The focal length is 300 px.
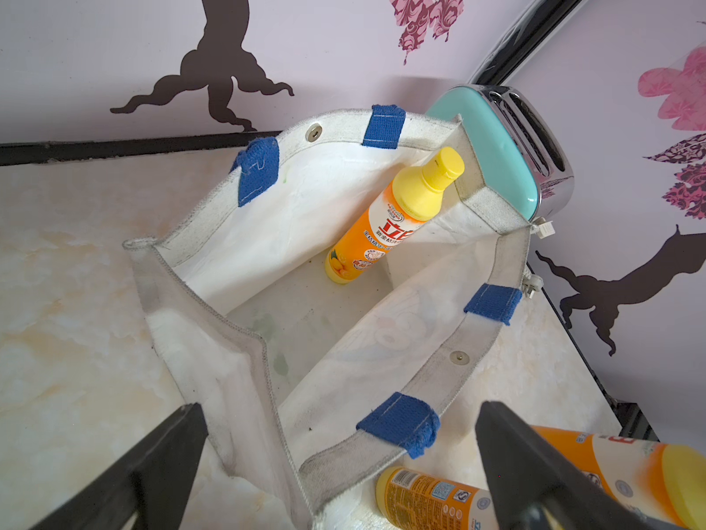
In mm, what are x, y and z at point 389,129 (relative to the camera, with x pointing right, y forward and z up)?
(33, 272, 117)

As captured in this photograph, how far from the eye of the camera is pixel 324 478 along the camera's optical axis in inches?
5.56

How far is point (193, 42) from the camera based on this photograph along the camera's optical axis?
1.122 ft

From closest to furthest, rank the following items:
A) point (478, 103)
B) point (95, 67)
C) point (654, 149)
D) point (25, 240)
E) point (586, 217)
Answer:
point (25, 240) < point (95, 67) < point (478, 103) < point (654, 149) < point (586, 217)

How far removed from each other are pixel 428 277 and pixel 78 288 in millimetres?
370

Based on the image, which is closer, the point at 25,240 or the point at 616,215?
the point at 25,240

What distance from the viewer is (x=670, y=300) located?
1.964 ft

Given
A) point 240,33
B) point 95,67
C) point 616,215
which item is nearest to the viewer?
point 95,67

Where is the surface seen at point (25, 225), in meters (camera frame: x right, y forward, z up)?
(-0.347, 0.292, 0.038)

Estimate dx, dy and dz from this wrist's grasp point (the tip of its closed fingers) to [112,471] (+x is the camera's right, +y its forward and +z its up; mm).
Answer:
(-51, -30, 3)

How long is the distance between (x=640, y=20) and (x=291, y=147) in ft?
2.31

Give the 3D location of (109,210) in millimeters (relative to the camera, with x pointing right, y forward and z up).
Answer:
(-291, 335, 61)

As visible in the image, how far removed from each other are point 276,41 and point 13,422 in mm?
483

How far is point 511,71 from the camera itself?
695 mm

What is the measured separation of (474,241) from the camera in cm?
33.1

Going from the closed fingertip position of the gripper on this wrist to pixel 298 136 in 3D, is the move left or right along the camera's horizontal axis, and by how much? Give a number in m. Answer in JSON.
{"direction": "left", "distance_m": 0.036}

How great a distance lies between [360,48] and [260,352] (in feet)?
1.69

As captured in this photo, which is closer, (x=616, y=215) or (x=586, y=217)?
(x=616, y=215)

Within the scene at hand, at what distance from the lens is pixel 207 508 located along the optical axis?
28.8 centimetres

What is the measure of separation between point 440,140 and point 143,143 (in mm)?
401

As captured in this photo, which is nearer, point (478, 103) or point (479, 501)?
point (479, 501)

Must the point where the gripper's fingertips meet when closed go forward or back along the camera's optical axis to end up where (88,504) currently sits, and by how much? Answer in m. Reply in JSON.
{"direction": "back", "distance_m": 0.037}

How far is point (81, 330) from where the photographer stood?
0.937 feet

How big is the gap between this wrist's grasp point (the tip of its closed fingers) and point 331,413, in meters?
0.11

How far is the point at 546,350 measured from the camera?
2.032 ft

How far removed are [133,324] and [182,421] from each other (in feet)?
0.95

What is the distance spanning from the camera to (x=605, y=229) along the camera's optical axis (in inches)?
25.43
